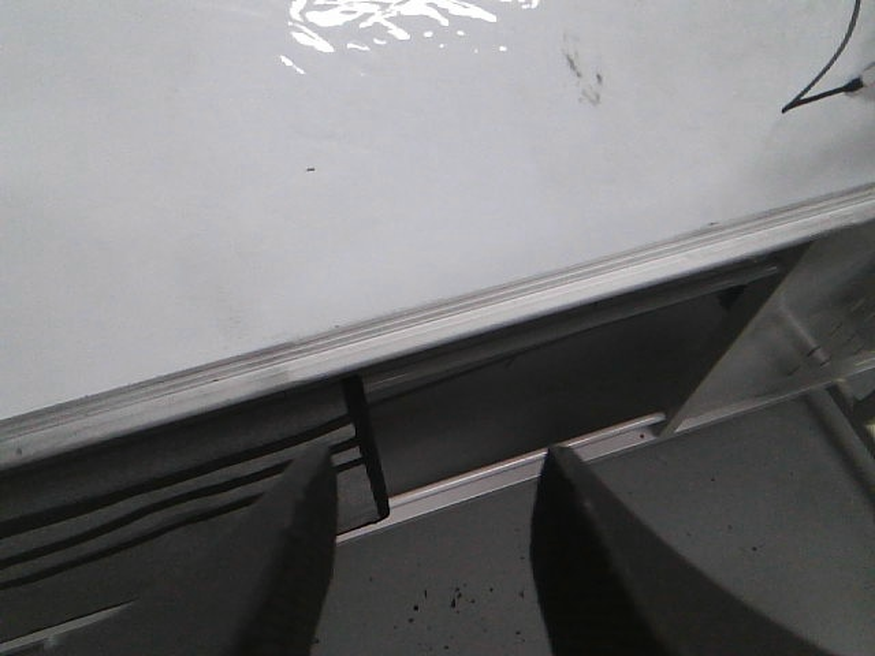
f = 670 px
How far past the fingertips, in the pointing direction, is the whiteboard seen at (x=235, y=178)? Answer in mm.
150 millimeters

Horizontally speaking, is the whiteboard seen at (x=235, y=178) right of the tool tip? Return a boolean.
False

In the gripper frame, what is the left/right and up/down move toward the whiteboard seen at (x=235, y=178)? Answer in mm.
Left 71 millimeters and up 27 millimeters

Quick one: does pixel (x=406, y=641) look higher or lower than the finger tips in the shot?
Lower

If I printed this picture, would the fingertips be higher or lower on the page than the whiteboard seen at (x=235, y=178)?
Lower

